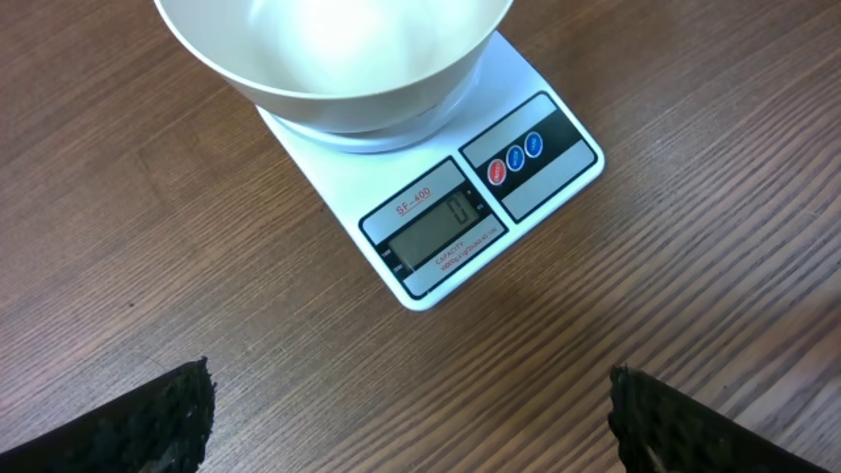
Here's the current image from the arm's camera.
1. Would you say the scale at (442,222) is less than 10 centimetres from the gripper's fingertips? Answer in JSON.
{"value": false}
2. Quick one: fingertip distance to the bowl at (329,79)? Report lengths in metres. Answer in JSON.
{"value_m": 0.199}
